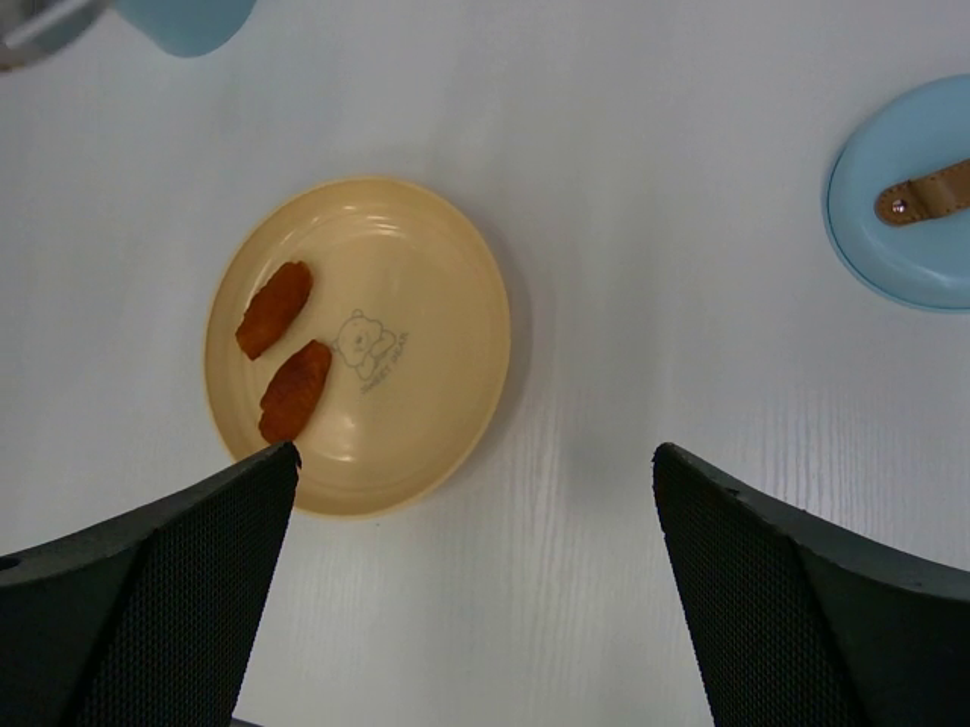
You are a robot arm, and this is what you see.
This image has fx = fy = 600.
Q: How far are the gripper fingertips from the light blue lid at pixel (917, 264) (cm)?
A: 23.6
Q: Looking at the image, how far left or right of the fingertips is the yellow plate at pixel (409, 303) (cm)? Use signs: + is right.
A: -4.0
Q: How far does the hand need to go straight ahead to be even with the food at pixel (278, 303) (cm)?
A: 18.5
Q: The yellow plate: how far in front of the fingers, along the direction the hand points (cm)?
A: 17.6
